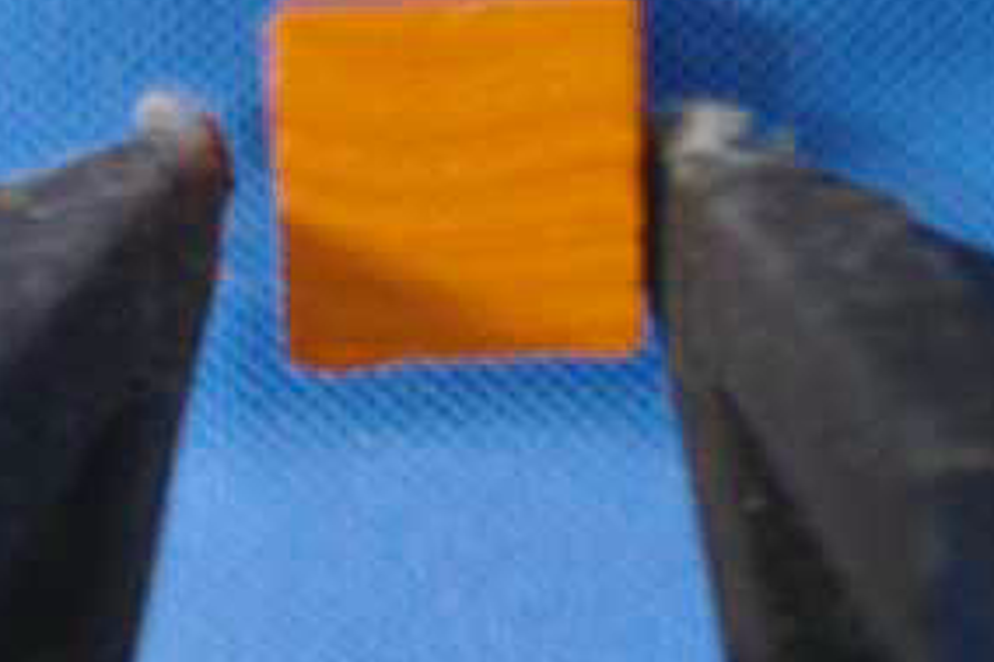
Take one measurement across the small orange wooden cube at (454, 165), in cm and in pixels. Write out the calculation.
Real size ≈ 2.7 cm
Opposite edges: (273, 175), (647, 155)
Apparent size = √((647 − 273)² + (175 − 155)²) = 375 px
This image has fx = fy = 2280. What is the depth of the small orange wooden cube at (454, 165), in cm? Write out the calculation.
Distance = focal length × real size ÷ apparent size = 2280 × 2.7 ÷ 375 = 16.4 cm
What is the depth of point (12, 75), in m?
0.176
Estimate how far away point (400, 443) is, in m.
0.181
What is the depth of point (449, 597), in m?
0.183
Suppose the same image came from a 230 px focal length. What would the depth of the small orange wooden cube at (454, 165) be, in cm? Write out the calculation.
Distance = focal length × real size ÷ apparent size = 230 × 2.7 ÷ 375 = 1.7 cm
